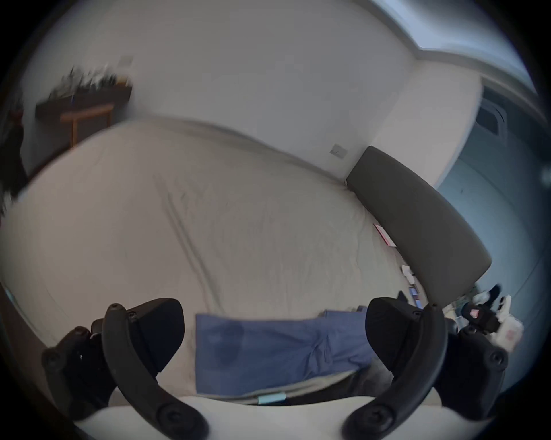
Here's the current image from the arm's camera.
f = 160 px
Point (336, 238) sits 63 centimeters from the camera.
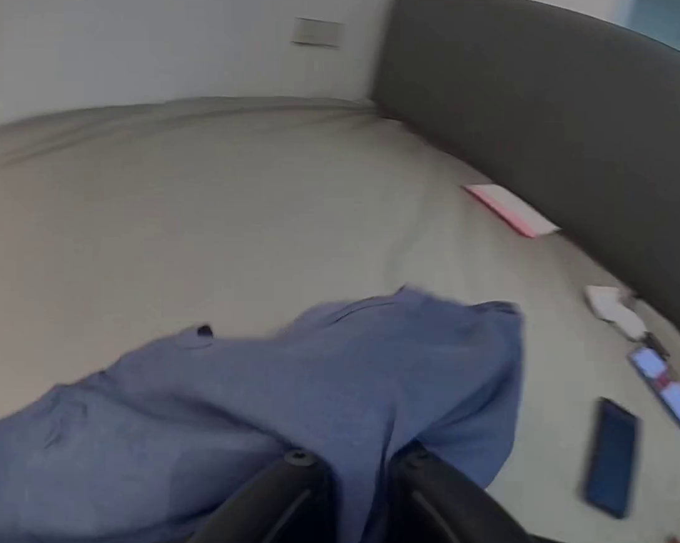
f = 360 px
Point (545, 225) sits 73 centimeters from the camera.
